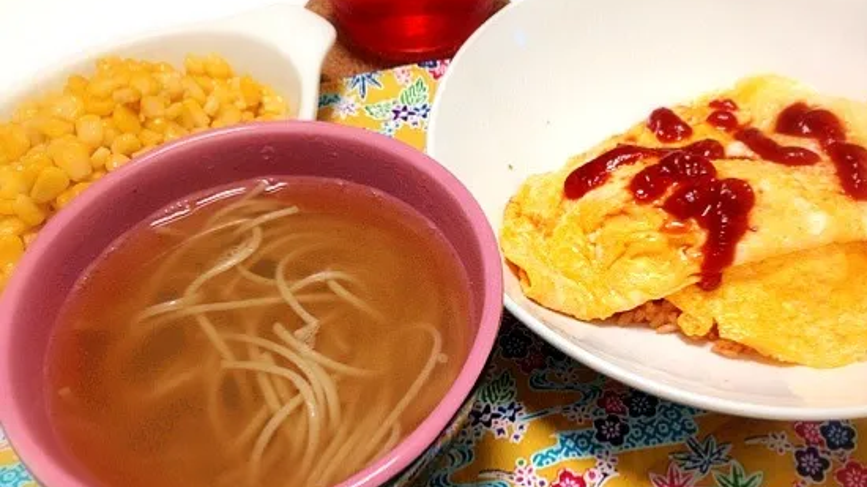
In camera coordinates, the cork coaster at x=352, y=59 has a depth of 61.0 cm.
